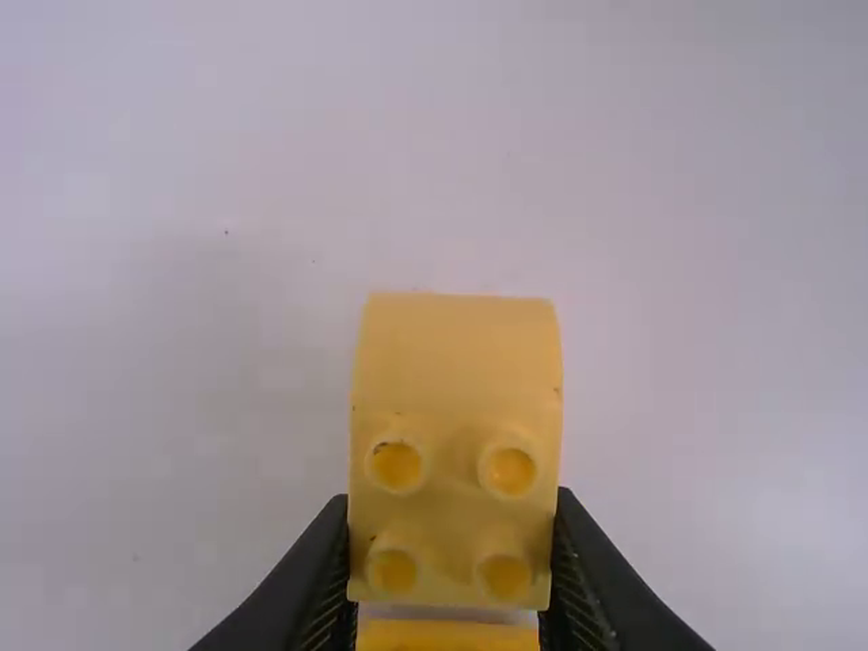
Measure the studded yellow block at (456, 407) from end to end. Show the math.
Actual size ≈ 4.6 cm
Edges: (448, 604), (461, 296)
Size in pixels = sqrt((461 - 448)^2 + (604 - 296)^2) = 308 px
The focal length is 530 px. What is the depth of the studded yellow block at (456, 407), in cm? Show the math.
Distance from the camera = focal length * actual size / size in pixels = 530 * 4.6 / 308 = 7.9 cm
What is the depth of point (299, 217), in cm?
15.1
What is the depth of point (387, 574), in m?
0.078
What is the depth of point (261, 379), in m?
0.147
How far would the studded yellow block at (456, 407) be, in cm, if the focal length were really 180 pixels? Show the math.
Distance from the camera = focal length * actual size / size in pixels = 180 * 4.6 / 308 = 2.7 cm
